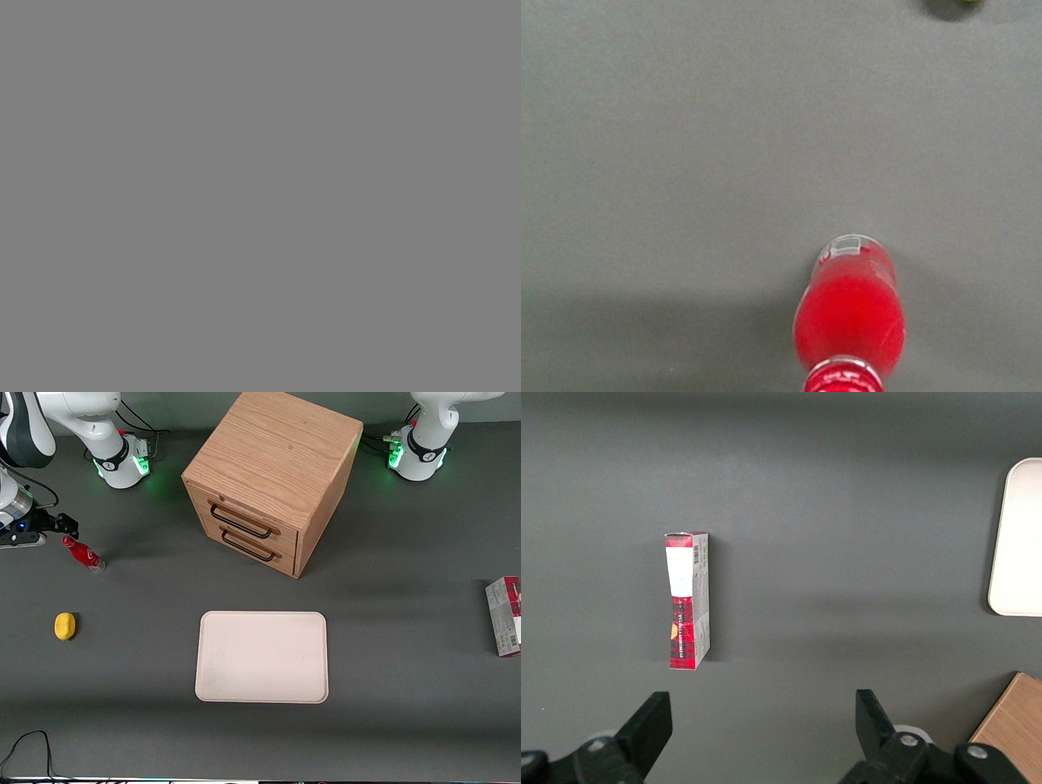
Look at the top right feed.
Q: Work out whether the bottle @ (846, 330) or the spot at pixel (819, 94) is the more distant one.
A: the spot at pixel (819, 94)
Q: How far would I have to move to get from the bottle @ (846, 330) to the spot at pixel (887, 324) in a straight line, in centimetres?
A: 2.3 centimetres
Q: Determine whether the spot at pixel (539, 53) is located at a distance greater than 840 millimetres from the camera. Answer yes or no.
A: no
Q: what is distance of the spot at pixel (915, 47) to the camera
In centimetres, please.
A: 33.0 centimetres
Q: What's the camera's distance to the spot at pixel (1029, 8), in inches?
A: 12.5 inches
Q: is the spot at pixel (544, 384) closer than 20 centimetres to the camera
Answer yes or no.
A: no
